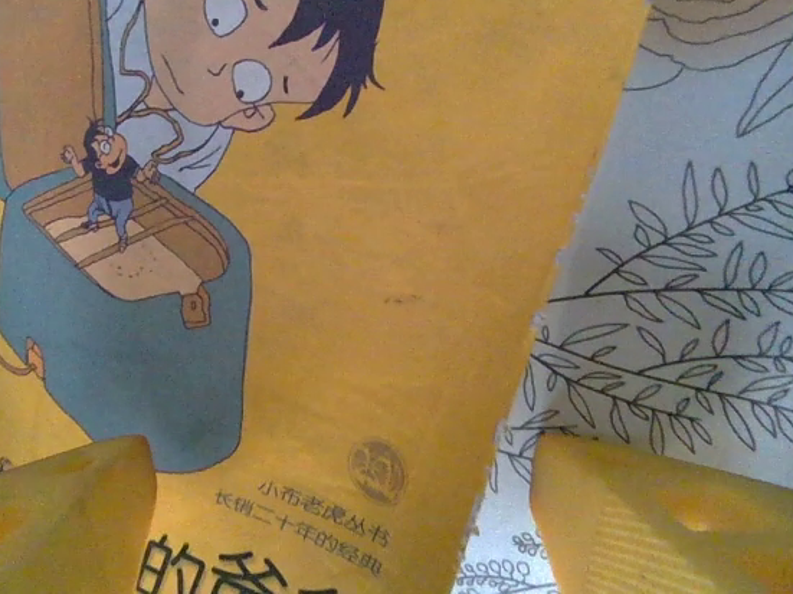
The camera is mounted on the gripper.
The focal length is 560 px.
<question>Where do I need to move, side to side and up and down, to be pointing at the yellow book at (239, 168)?</question>
<answer>1.6cm to the left / 4.6cm up</answer>
<question>how far forward must the claw go to be level with the yellow book at (239, 168)</question>
<answer>about 1.6cm</answer>
